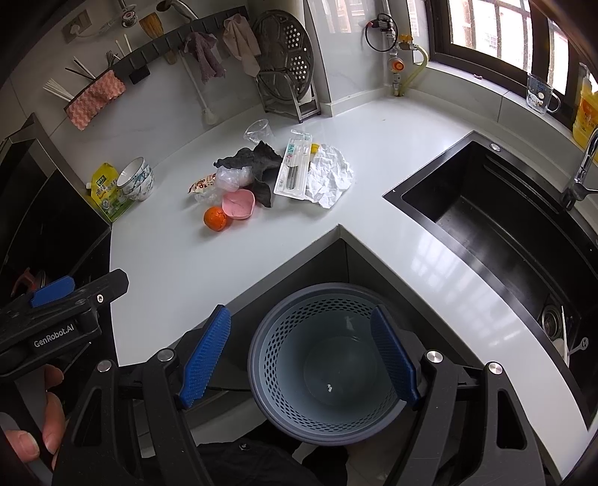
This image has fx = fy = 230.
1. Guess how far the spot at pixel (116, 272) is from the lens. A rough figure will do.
Around 12 centimeters.
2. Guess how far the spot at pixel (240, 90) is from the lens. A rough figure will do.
Around 61 centimeters.
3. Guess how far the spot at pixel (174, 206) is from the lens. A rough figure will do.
Around 50 centimeters.
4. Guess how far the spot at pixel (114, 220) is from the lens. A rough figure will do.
Around 57 centimeters.
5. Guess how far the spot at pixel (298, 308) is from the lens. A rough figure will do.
Around 40 centimeters.
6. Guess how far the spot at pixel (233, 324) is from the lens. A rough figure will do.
Around 37 centimeters.
